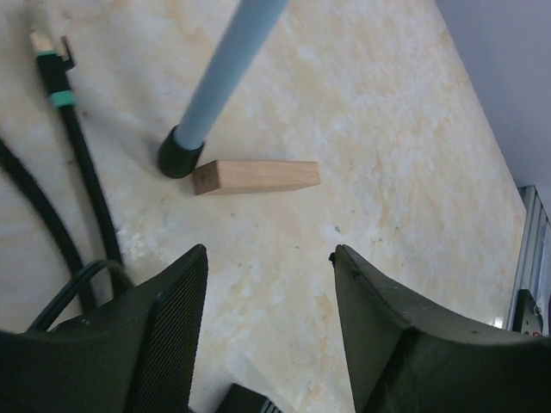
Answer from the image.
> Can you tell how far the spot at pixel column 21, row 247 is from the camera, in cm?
Somewhere near 14.5cm.
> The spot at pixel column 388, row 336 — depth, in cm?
The spot at pixel column 388, row 336 sits about 8.1cm away.
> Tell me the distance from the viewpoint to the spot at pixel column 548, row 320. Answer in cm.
Roughly 55.5cm.
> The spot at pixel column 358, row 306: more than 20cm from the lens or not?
no
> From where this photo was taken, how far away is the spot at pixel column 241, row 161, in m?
Roughly 0.193m.
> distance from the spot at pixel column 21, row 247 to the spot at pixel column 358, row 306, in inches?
Somewhere around 5.1in.
